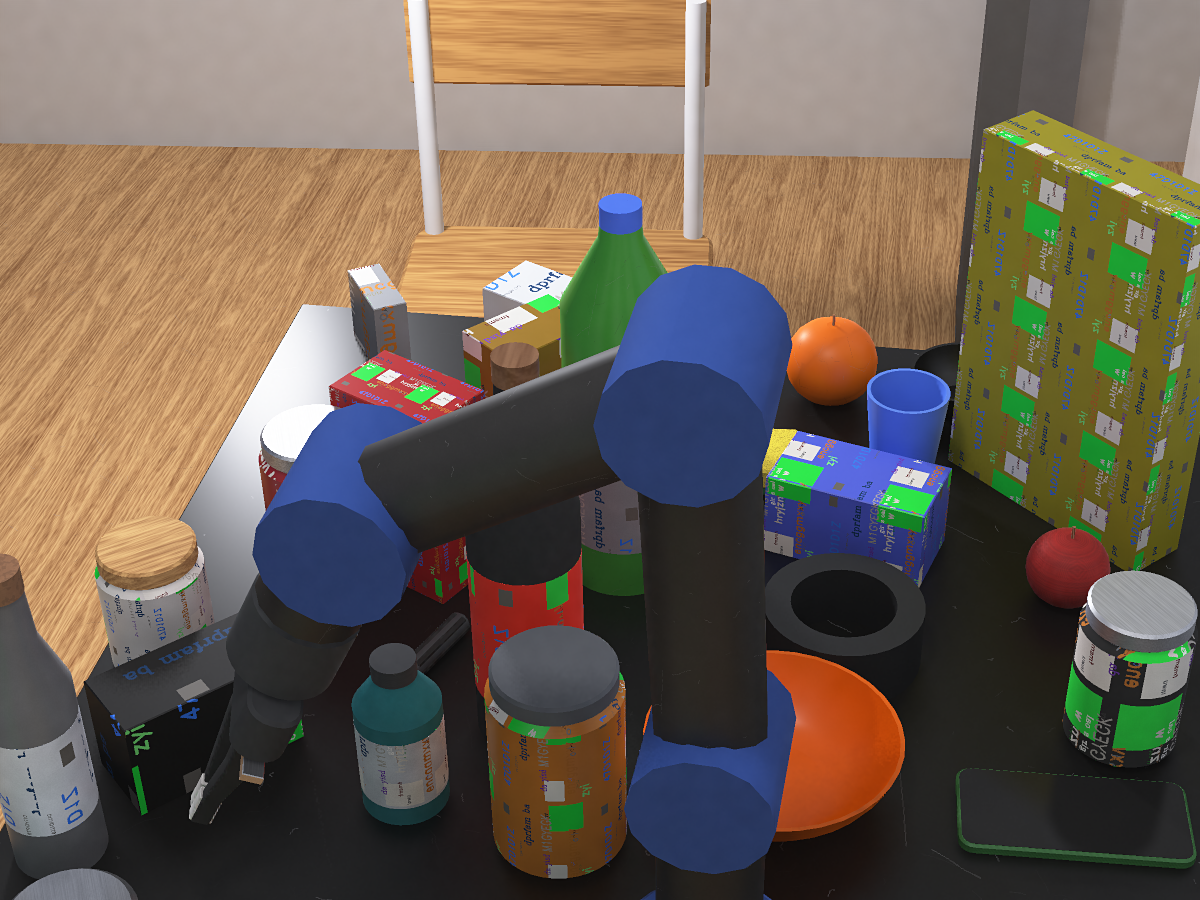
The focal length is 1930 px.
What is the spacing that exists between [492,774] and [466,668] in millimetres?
197

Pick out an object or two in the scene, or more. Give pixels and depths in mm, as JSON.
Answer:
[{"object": "cup", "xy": [907, 413], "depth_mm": 1495}, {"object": "jar", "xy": [1130, 669], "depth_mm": 1253}]

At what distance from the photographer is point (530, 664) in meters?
1.18

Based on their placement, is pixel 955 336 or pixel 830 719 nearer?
pixel 830 719

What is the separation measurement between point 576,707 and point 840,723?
0.819ft

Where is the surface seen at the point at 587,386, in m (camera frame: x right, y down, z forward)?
(-0.006, -0.030, 0.921)

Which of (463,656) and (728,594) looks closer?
(728,594)

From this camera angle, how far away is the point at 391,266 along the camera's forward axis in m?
3.69

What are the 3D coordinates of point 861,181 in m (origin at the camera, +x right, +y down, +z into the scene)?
(0.535, -0.549, 3.949)

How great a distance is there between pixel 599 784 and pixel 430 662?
24.0 centimetres

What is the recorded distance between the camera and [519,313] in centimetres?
152.2

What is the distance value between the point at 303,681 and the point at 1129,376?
67.3 centimetres

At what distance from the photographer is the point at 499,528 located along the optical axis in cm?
122.2

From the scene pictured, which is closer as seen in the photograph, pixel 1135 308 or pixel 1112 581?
pixel 1112 581

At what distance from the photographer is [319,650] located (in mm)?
1043

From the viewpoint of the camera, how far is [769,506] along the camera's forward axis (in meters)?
1.49

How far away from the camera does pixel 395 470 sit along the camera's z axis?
0.97 m

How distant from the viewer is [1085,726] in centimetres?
130.0
